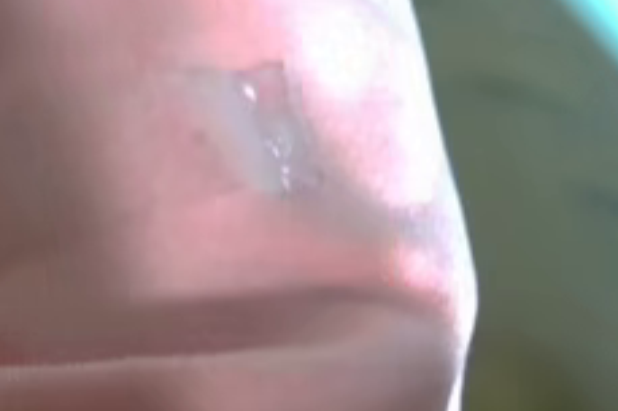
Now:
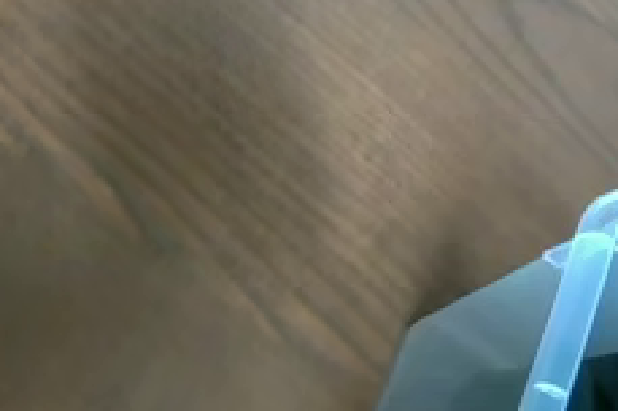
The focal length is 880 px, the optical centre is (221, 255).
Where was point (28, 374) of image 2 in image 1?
out of view
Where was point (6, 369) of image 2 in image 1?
out of view
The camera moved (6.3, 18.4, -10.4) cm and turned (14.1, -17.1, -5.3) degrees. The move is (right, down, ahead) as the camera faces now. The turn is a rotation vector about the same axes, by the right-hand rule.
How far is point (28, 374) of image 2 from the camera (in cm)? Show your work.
In image 1: out of view, so can't triangulate
Depth ≈ 33.5 cm
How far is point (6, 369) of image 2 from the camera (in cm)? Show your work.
In image 1: out of view, so can't triangulate
Depth ≈ 33.2 cm
